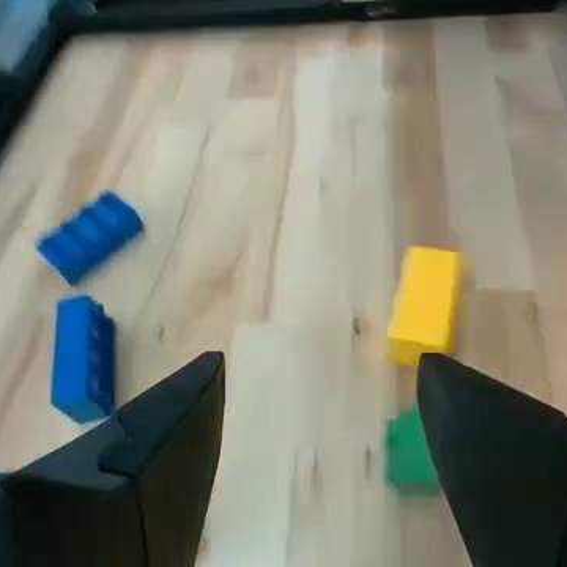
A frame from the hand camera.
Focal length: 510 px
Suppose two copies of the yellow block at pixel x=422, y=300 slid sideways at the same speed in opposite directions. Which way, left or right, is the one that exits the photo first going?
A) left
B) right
B
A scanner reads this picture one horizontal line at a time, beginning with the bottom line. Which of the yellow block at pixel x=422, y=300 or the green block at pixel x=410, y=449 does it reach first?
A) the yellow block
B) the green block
B
